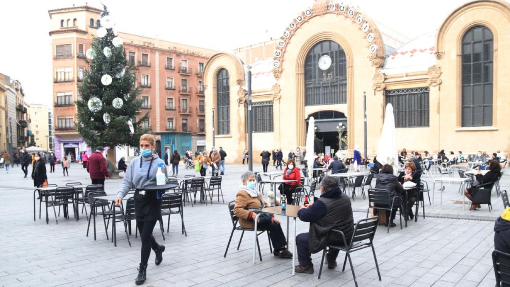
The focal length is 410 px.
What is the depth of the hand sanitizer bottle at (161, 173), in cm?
563.3
